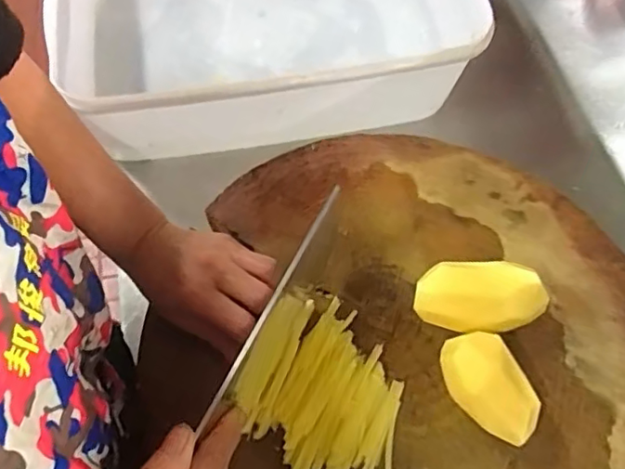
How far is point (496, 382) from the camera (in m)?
0.379
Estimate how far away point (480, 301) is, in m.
0.412
